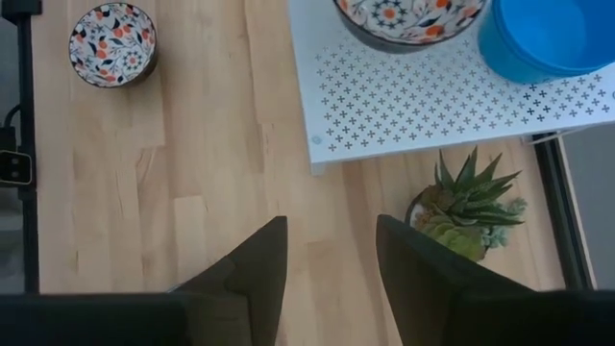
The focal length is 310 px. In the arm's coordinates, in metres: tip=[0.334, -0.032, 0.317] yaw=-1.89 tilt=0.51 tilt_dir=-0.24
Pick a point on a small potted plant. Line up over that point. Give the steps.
Small potted plant: at (455, 211)
Going straight down, the gripper lands at: (323, 223)
Gap right in the picture ~ 0.145 m
Gap up in the picture ~ 0.013 m
Picture right, in the arm's axes = (cos(yaw), sin(yaw)) = (cos(-1.89), sin(-1.89)) = (-0.314, -0.949)
Picture up, in the arm's axes = (-sin(yaw), cos(yaw)) = (0.949, -0.314)
Move = gap right * picture right + gap up * picture up = 0.145 * (-0.314, -0.949) + 0.013 * (0.949, -0.314) = (-0.033, -0.142) m
Goal = tip + move = (0.334, -0.032) + (-0.033, -0.142) = (0.301, -0.174) m
Distance to move = sqrt((-0.033)**2 + (-0.142)**2) = 0.146 m
Lined up to begin with (within 0.02 m)? 0.146 >= 0.02, so no
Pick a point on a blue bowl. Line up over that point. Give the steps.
Blue bowl: at (545, 41)
Going straight down, the gripper lands at: (323, 223)
Gap right in the picture ~ 0.218 m
Gap up in the picture ~ 0.178 m
Picture right, in the arm's axes = (cos(yaw), sin(yaw)) = (cos(-1.89), sin(-1.89)) = (-0.314, -0.949)
Picture up, in the arm's axes = (-sin(yaw), cos(yaw)) = (0.949, -0.314)
Move = gap right * picture right + gap up * picture up = 0.218 * (-0.314, -0.949) + 0.178 * (0.949, -0.314) = (0.100, -0.263) m
Goal = tip + move = (0.334, -0.032) + (0.100, -0.263) = (0.434, -0.295) m
Distance to move = sqrt(0.100**2 + (-0.263)**2) = 0.281 m
Lined up to begin with (within 0.02 m)? 0.281 >= 0.02, so no
